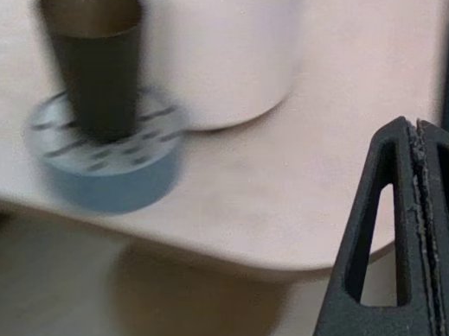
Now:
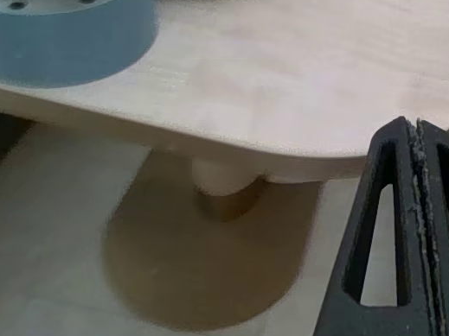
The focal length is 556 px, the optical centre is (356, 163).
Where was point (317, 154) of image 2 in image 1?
[291, 268]
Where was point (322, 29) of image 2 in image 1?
[300, 163]
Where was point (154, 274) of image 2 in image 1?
[151, 317]
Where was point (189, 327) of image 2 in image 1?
out of view
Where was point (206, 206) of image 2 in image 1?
hidden
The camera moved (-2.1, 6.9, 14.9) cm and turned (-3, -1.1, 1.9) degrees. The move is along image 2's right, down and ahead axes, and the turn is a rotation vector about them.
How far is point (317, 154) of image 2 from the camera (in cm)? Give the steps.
In image 1: (291, 268)
Lens distortion: small
Without the rotation = (291, 268) rotated by (3, 1.1, -1.9) degrees = (305, 240)
Disparity in y = 240 - 154 = 86 px
Pixels from centre = 240 - 163 = 77 px
Depth = (focal length · move down - pixels from centre · move ahead) / disparity = (556 · 6.9 - 77 · 14.9) / 86 = (3836.4 - 1147.3) / 86 = 2689.1 / 86 = 31.3 cm
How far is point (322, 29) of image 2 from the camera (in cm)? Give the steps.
In image 1: (300, 163)
Lens distortion: small
Without the rotation = (300, 163) rotated by (3, 1.1, -1.9) degrees = (310, 136)
Disparity in y = 136 - 29 = 107 px
Pixels from centre = 136 - 163 = -27 px
Depth = (focal length · move down - pixels from centre · move ahead) / disparity = (556 · 6.9 - (-27) · 14.9) / 107 = (3836.4 - (-402.3)) / 107 = 4238.7 / 107 = 39.6 cm
